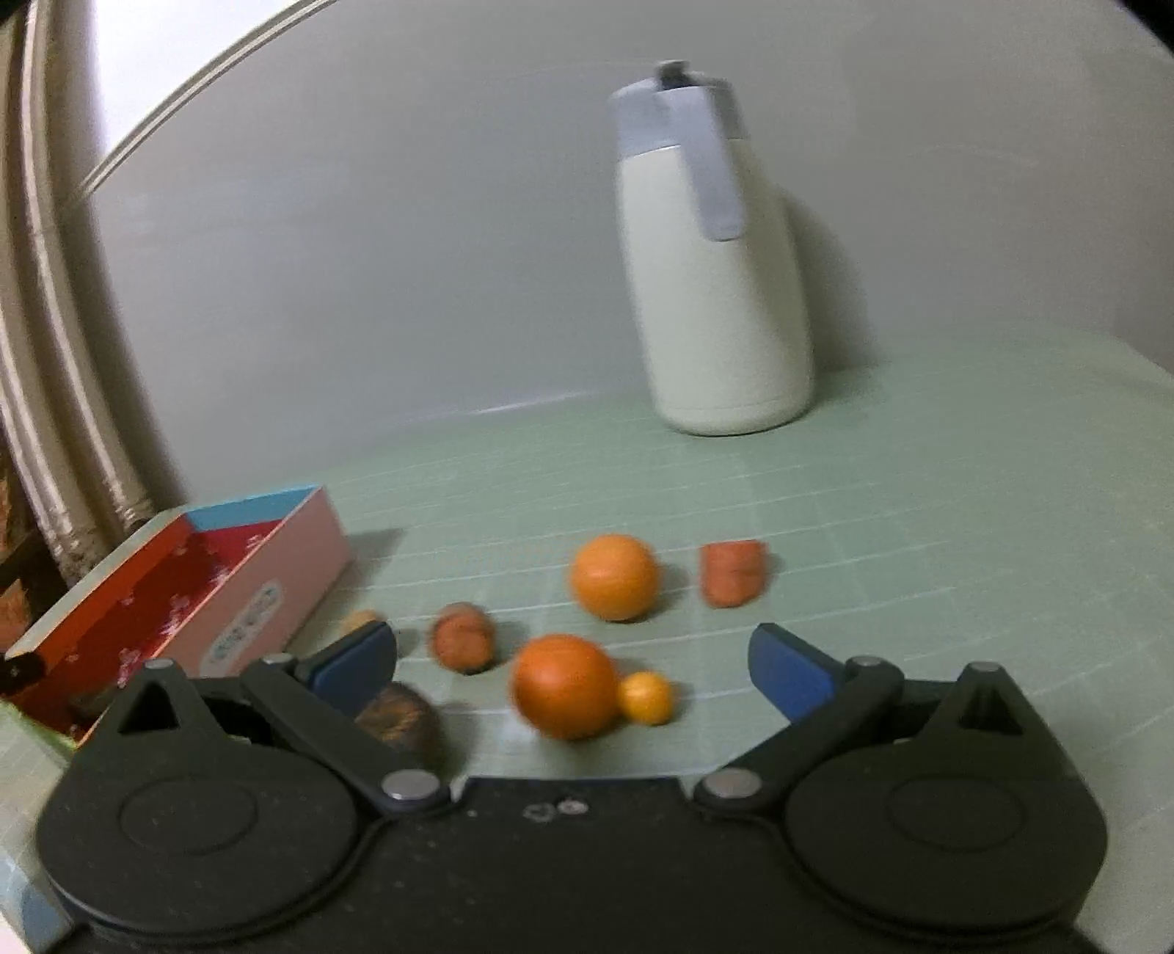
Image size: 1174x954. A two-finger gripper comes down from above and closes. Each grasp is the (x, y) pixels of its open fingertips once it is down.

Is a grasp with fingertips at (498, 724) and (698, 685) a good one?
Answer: Yes

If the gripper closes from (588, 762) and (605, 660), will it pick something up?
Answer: Yes

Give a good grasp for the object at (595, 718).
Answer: [[497, 776], [674, 648]]

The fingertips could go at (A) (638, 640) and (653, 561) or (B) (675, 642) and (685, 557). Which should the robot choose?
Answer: A

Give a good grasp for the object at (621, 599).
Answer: [[564, 571], [697, 621]]

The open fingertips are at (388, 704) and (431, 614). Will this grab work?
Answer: No

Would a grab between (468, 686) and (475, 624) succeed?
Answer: Yes

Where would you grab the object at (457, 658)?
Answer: [[406, 670], [540, 647]]

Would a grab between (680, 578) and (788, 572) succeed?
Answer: Yes

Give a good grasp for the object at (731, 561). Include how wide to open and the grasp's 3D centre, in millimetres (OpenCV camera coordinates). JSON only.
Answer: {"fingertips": [[663, 564], [803, 598]], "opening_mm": 73, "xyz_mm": [69, 36, 236]}

